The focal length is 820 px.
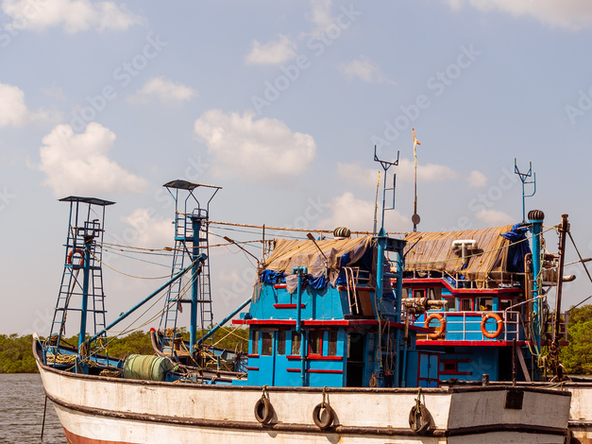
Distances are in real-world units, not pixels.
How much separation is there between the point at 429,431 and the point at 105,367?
1300 cm

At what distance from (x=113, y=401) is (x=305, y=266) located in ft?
21.9

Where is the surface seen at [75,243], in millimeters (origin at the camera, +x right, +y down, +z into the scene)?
(-7703, 764, 29516)

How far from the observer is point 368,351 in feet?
74.5

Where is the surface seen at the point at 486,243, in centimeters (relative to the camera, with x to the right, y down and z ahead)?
(656, 73, 2792)

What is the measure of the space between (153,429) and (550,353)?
11765mm

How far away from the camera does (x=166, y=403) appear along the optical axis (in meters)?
22.5

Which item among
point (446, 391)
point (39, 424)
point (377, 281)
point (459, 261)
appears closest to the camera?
point (446, 391)

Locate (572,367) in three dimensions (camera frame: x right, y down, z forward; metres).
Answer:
(8.85, 4.64, 25.65)

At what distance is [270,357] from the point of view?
23.3 meters

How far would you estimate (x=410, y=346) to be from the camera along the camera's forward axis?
24.3 m

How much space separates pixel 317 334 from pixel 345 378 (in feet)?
4.89

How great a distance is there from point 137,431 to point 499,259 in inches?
503

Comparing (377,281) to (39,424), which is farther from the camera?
(39,424)

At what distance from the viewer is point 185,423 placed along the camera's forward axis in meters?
22.1

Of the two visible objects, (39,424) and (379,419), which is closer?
(379,419)

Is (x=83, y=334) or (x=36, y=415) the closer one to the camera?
(x=83, y=334)

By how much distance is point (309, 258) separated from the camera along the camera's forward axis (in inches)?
933

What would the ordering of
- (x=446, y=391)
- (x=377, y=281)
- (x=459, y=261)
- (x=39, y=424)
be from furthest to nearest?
(x=39, y=424), (x=459, y=261), (x=377, y=281), (x=446, y=391)

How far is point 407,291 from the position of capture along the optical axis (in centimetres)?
2885

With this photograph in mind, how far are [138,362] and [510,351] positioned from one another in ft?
38.8

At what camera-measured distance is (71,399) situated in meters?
25.5

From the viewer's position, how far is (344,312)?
2221 cm
